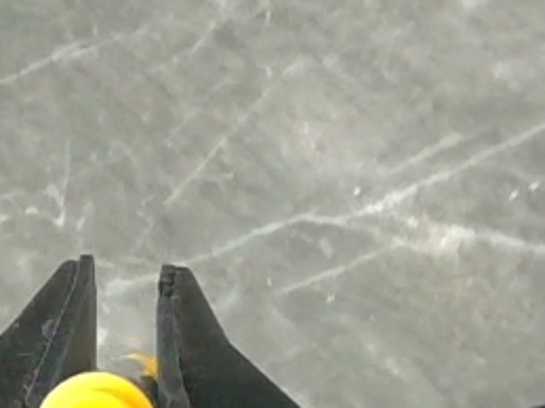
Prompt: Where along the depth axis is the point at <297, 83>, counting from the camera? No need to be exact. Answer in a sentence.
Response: It's 44 centimeters away.

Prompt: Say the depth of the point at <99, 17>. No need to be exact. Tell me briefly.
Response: Somewhere near 48 centimeters.

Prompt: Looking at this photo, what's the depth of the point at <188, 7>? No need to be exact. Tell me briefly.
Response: 47 centimeters or so.

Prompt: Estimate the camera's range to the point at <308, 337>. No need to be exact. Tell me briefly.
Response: Depth: 42 centimeters.

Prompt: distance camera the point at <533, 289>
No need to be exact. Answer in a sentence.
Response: It's 40 centimeters away.

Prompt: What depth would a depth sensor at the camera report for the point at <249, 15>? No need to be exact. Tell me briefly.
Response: Maybe 46 centimeters.

